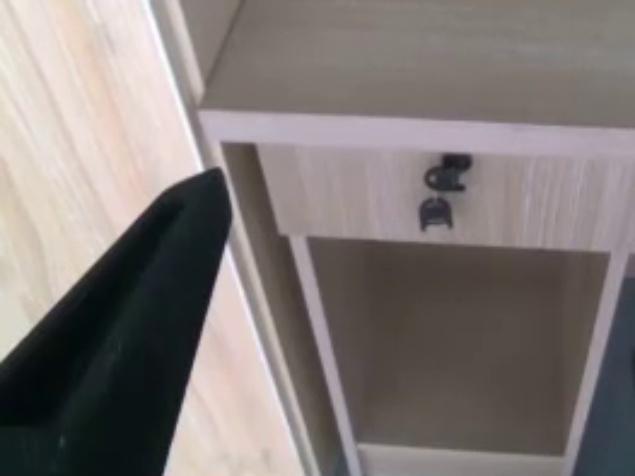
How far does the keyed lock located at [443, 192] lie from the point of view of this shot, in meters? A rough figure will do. Roughly 0.53 m.
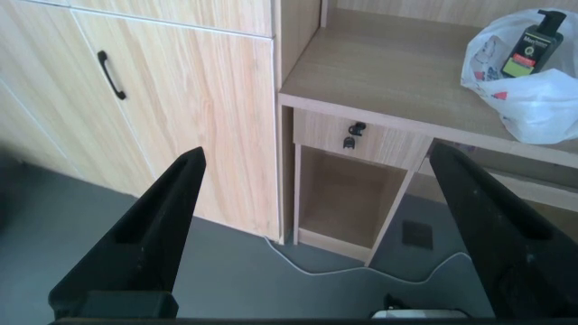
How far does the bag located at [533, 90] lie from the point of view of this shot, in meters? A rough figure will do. Roughly 0.46 m.
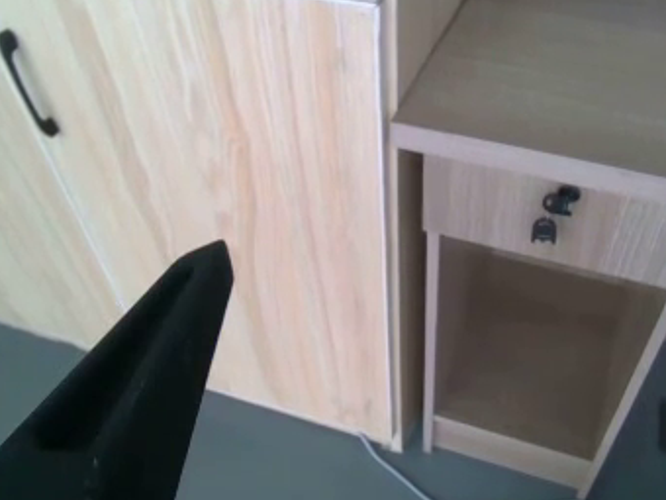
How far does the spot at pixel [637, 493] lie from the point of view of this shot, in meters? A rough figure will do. Roughly 0.92 m.
